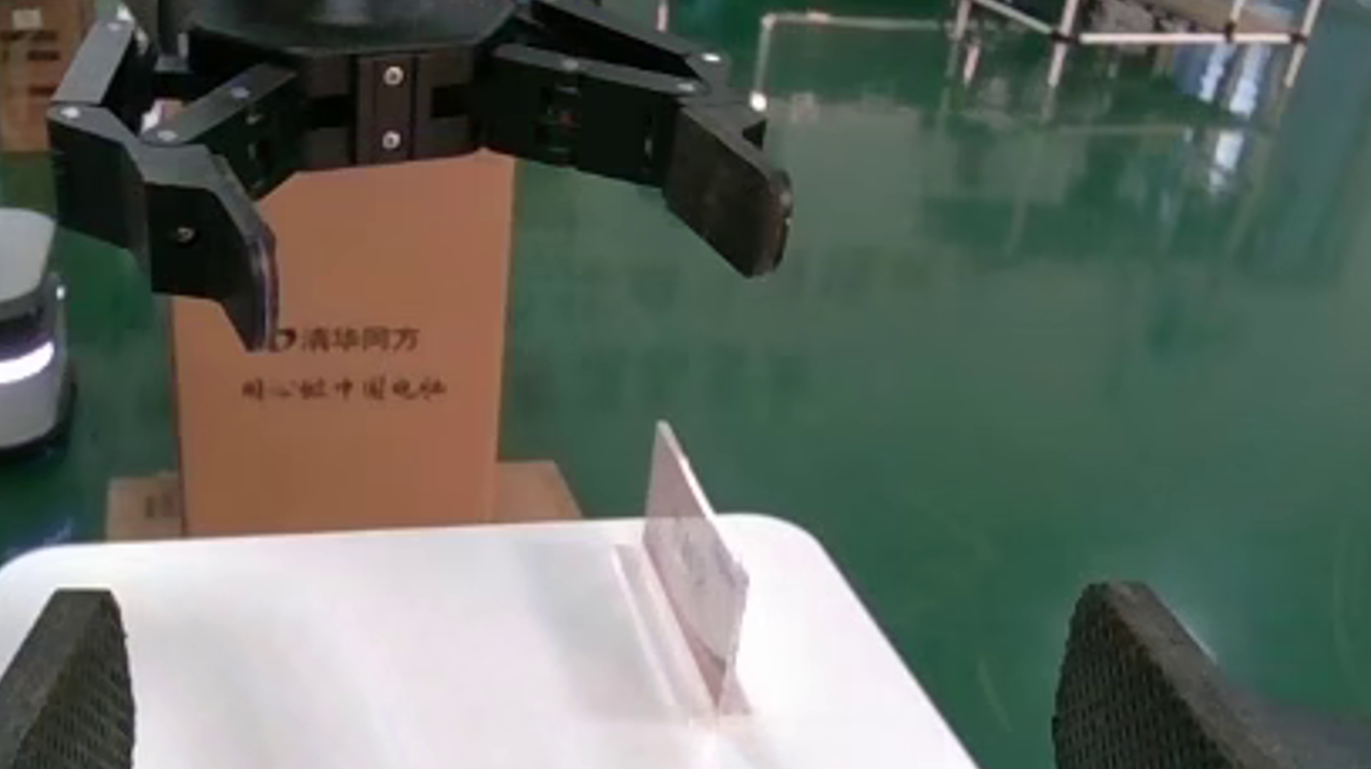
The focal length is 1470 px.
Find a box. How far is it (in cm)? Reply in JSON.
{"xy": [337, 428], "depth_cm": 157.9}
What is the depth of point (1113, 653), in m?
0.138
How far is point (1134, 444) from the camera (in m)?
2.504
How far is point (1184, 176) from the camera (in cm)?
351.9
